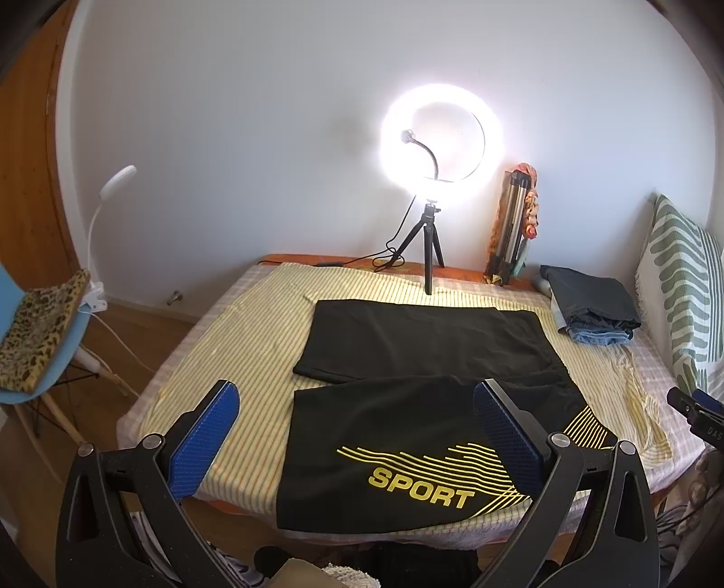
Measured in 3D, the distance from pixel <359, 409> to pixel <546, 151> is 70 cm.
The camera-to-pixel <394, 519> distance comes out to 22 cm.
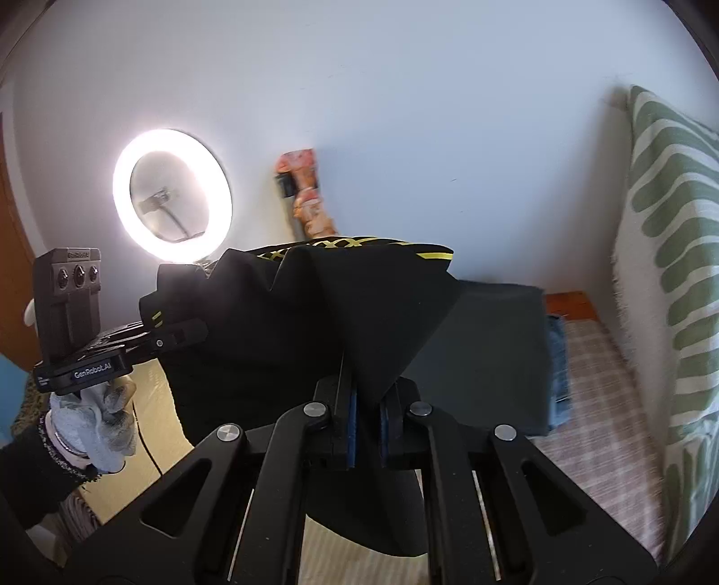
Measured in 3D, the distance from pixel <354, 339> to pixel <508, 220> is 43 cm.
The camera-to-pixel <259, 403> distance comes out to 15 cm.
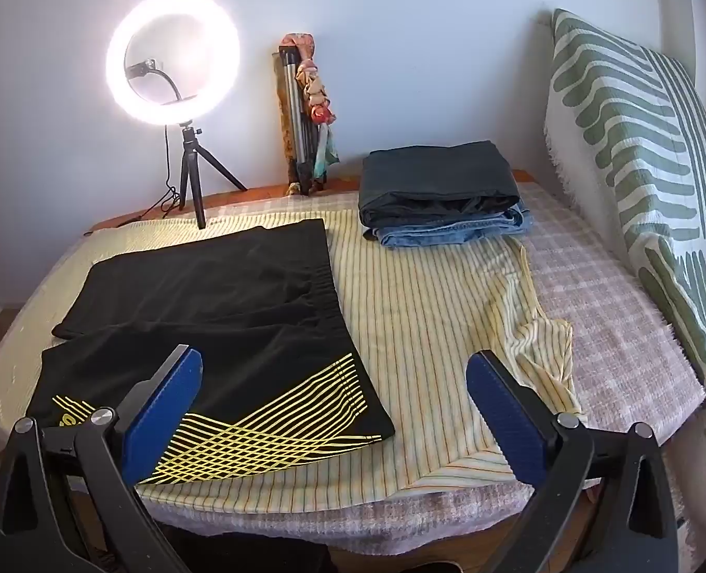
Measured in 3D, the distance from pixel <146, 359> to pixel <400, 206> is 37 cm.
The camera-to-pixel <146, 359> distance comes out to 31 cm.
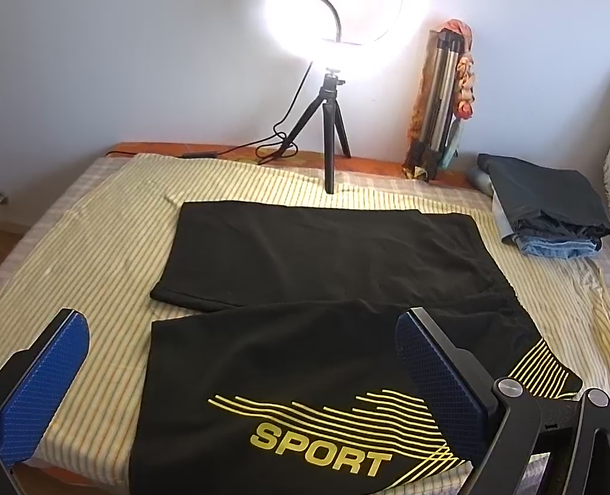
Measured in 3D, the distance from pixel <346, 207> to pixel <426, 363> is 49 cm.
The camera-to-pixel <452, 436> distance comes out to 8 cm.
